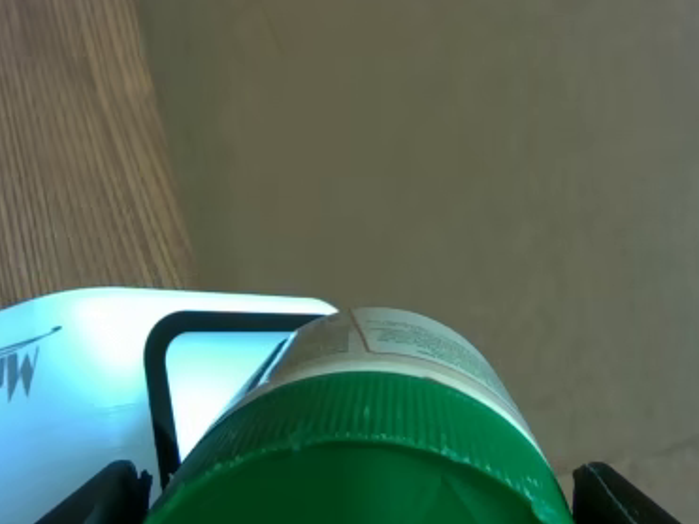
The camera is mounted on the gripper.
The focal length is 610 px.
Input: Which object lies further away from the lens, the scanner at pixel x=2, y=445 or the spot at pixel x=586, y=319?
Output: The spot at pixel x=586, y=319.
